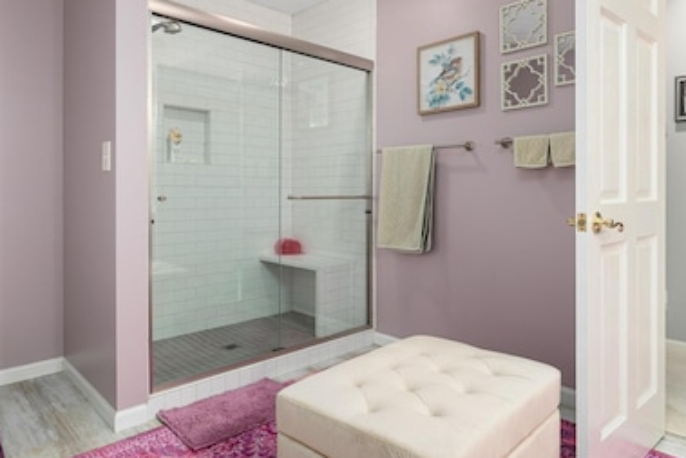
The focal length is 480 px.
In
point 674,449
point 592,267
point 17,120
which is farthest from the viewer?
point 17,120

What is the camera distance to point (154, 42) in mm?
2215

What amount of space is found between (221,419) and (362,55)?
7.93 feet

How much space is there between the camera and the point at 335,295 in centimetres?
321

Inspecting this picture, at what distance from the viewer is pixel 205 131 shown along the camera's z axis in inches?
102

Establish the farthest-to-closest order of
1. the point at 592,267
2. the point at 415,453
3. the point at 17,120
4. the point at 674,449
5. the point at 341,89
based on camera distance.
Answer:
the point at 341,89 > the point at 17,120 > the point at 674,449 > the point at 592,267 > the point at 415,453

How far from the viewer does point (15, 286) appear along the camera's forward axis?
2.64m

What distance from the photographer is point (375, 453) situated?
1.24 m

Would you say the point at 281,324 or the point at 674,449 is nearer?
the point at 674,449

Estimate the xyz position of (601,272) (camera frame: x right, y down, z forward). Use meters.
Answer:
(0.85, 0.14, 1.58)

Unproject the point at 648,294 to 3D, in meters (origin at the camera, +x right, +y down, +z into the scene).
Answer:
(1.22, 0.25, 1.93)

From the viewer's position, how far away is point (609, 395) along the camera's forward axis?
167cm

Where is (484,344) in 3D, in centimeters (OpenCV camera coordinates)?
(79, 63, 270)

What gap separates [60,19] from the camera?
265 centimetres

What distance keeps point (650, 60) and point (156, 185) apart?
223cm

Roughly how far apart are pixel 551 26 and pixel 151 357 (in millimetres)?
2535

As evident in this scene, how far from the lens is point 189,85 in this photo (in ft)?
8.08

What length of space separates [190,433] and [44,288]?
133 cm

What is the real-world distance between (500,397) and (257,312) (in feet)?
5.80

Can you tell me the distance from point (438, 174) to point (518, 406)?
168 centimetres

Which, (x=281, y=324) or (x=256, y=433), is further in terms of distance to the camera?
(x=281, y=324)

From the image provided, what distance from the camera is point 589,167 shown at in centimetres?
148

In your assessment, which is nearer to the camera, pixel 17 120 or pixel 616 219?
pixel 616 219
